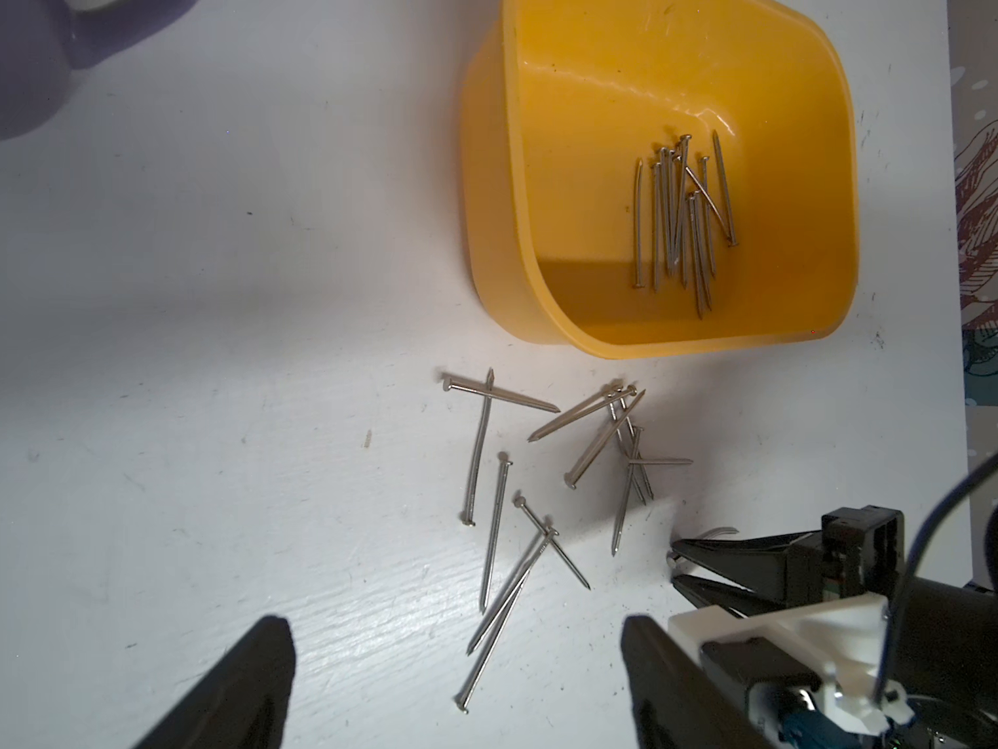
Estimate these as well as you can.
Operator: How far apart are the jaw tips and the nail located at [453, 384], in inches? Number only.
Robot: 5.1
